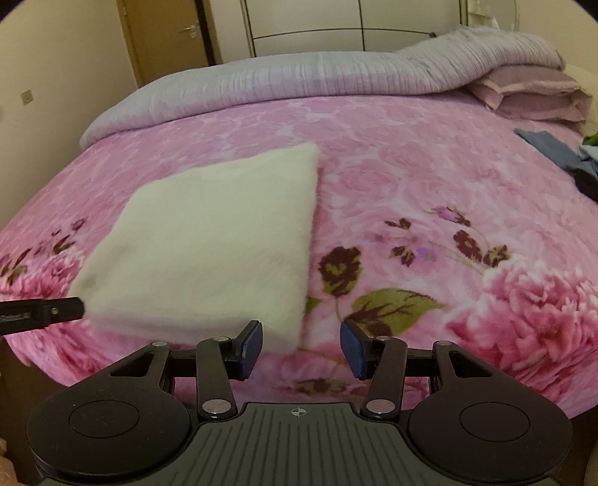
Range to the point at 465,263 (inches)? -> Depth: 9.1 inches.
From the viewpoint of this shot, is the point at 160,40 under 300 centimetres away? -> yes
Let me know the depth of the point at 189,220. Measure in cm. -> It's about 25.2 centimetres away.
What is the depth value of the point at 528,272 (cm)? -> 20.4 centimetres or so.
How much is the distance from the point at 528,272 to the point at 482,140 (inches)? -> 15.1 inches or so.
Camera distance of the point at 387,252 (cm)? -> It's roughly 25.7 centimetres from the lens.
